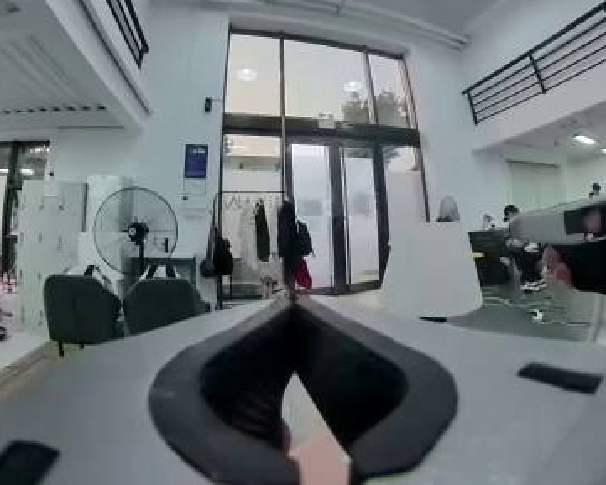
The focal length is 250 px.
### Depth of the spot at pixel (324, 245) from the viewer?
3.85 meters

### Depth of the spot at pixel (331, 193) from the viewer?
3.83 meters

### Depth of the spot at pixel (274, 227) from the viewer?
3.11 meters

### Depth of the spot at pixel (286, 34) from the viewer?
3.44 meters

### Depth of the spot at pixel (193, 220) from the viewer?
3.01 meters

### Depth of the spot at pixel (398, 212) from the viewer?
4.19 meters

